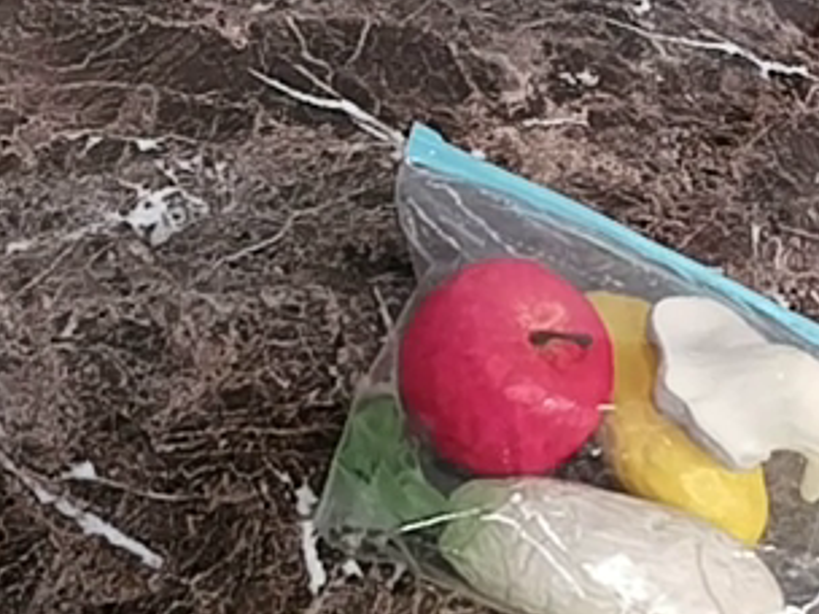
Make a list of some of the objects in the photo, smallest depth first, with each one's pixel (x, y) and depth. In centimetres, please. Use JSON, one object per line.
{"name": "red toy apple", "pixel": [505, 367], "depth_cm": 30.2}
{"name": "yellow toy pepper", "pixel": [647, 451], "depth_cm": 33.4}

